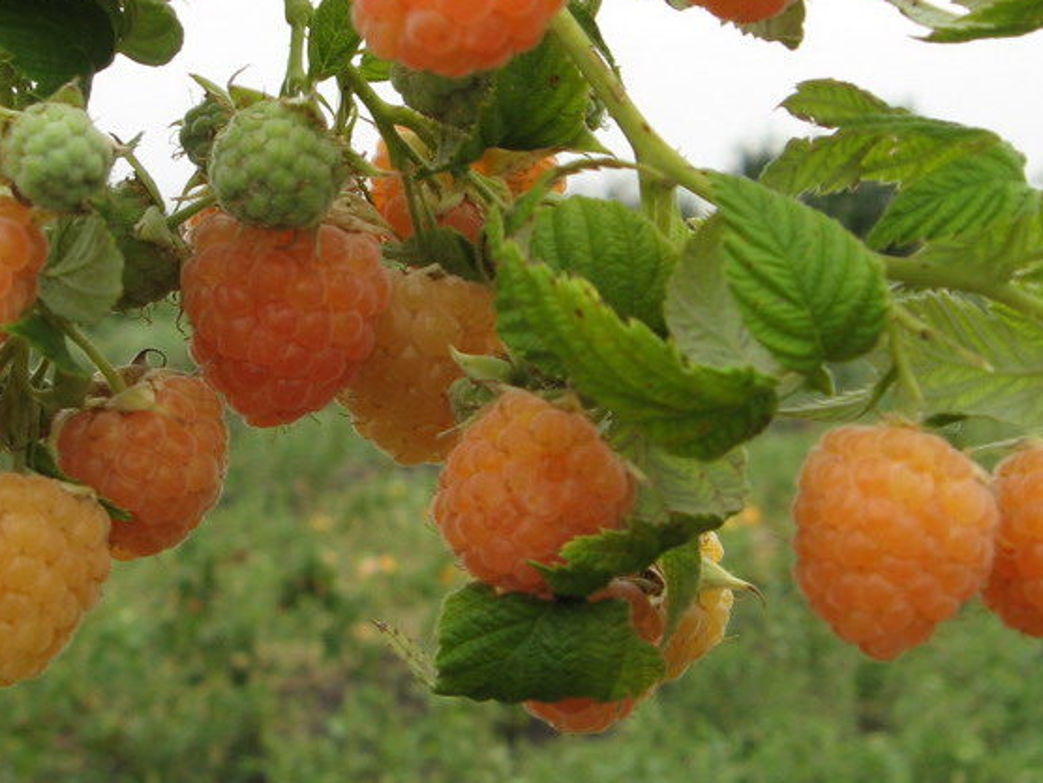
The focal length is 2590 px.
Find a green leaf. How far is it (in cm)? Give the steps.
Position in the image: (627, 363)
Endpoints: (499, 288), (751, 436)
Size in pixels = sqrt((751 - 499)**2 + (436 - 288)**2) = 292 px
Actual size ~ 2.9 cm
Depth = focal length * actual size / size in pixels = 2590 * 2.9 / 292 = 25.7 cm
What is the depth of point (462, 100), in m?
0.288
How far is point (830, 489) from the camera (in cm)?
27.4
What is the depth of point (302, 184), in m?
0.286
